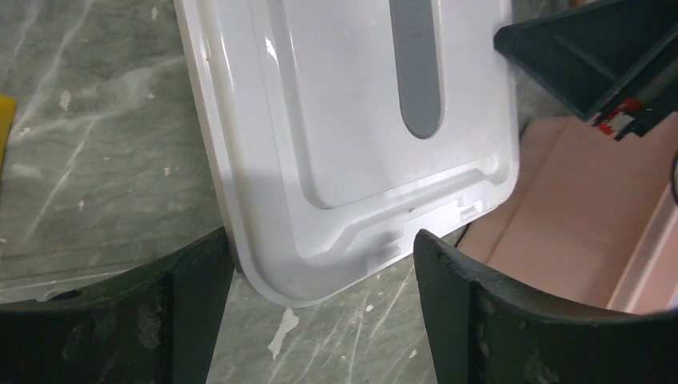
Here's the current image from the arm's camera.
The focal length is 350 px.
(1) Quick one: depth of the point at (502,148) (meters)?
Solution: roughly 0.231 m
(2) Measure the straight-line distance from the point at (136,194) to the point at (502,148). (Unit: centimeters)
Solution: roughly 22.0 cm
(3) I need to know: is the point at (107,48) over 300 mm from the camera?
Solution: no
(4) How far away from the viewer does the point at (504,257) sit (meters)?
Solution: roughly 0.302 m
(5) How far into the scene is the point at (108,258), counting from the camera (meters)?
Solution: roughly 0.164 m
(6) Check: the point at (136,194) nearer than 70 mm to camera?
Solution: no
